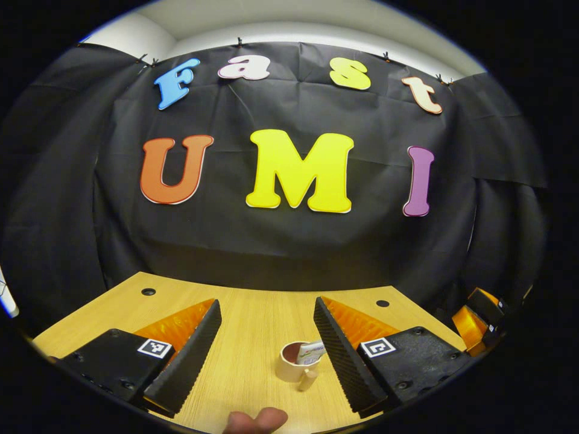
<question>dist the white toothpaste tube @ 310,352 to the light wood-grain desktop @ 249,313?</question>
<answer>315 mm.</answer>
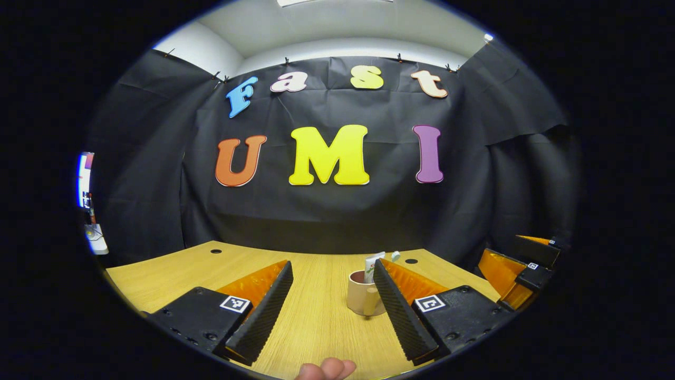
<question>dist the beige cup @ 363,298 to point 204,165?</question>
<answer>784 mm.</answer>
